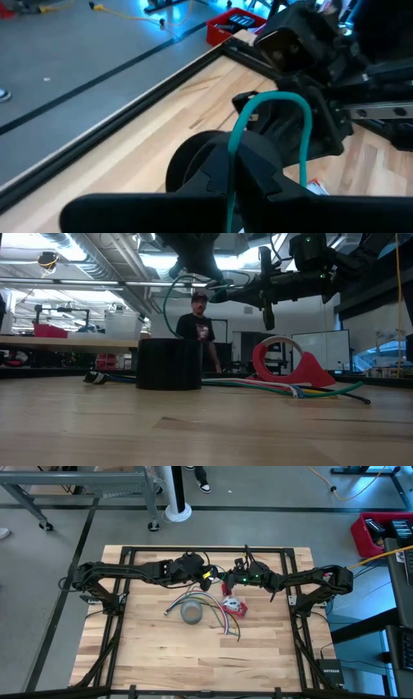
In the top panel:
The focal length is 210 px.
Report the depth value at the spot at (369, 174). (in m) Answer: 0.396 m.
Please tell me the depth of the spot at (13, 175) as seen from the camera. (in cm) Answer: 111.2 cm.
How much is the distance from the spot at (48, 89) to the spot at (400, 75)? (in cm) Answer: 193.4 cm.
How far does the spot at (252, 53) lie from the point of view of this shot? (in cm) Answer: 59.5 cm.
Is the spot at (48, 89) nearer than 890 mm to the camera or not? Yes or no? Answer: No.
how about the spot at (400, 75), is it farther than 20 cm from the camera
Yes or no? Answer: No.
